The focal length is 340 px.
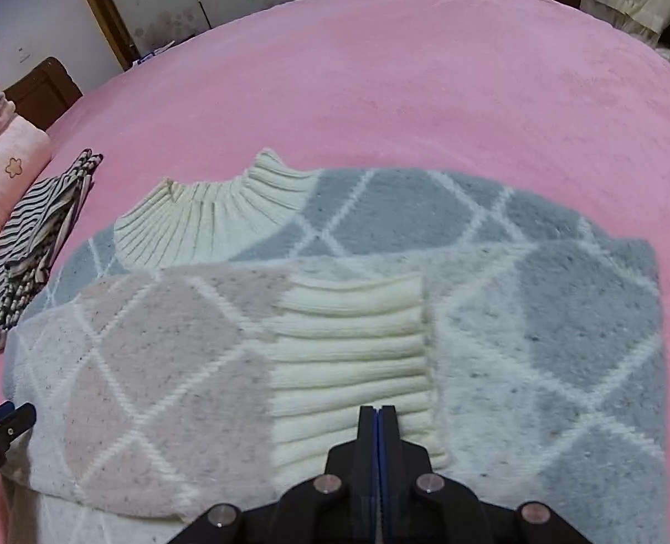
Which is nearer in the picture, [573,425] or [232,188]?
[573,425]

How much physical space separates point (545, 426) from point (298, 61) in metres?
0.47

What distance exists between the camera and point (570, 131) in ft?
0.61

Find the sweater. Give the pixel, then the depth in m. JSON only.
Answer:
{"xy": [568, 333], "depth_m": 0.107}

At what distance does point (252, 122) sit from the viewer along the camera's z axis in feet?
0.97

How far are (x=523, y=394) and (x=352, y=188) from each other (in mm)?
139

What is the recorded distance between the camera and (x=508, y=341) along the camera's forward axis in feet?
0.38

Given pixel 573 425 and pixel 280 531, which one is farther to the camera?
pixel 573 425

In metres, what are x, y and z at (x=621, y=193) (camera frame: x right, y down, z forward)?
(0.167, -0.057, 0.146)

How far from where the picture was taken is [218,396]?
4.95 inches

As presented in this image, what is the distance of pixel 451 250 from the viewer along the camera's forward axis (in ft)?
0.48

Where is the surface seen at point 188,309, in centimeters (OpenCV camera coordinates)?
(-7.2, 1.6, 15.4)

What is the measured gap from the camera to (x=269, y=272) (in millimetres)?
153

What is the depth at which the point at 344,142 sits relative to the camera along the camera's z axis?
230 mm

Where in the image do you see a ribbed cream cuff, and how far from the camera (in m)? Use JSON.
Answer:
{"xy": [352, 345], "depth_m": 0.126}

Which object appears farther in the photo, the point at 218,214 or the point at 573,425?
the point at 218,214

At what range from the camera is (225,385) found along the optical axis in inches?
5.04

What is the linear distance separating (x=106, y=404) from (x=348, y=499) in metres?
0.14

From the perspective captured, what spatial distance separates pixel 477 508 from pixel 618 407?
0.08 meters
